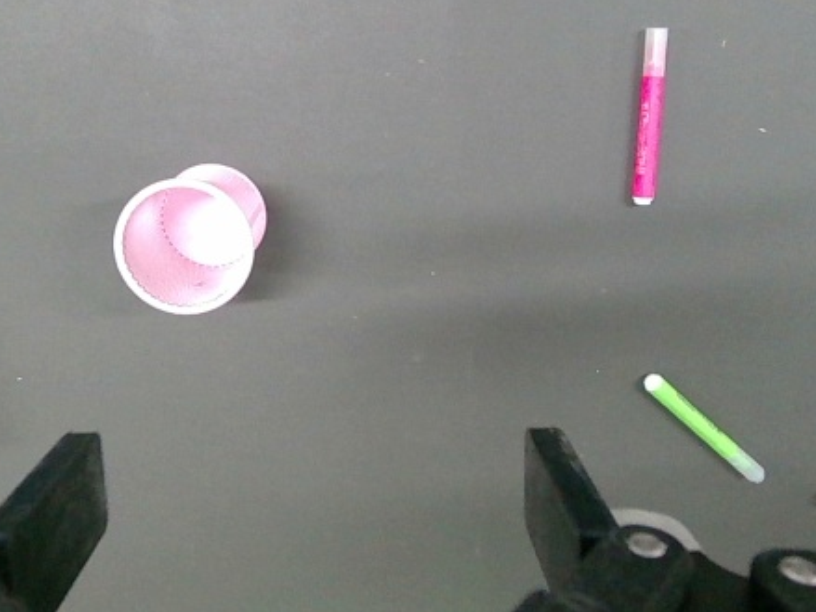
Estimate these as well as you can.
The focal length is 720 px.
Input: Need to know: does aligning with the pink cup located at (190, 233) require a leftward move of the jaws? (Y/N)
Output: Y
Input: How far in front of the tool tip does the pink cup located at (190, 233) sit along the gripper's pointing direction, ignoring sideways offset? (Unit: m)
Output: 0.389m
